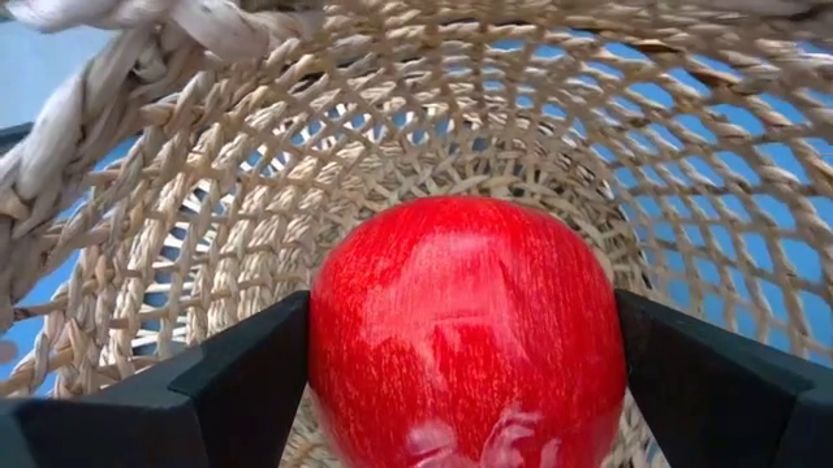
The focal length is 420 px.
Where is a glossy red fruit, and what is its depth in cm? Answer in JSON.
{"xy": [466, 355], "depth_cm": 7.8}
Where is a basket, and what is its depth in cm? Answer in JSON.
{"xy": [629, 115], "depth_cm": 23.0}
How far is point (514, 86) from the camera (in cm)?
25.9
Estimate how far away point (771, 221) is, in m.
0.201
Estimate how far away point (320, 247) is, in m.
0.291
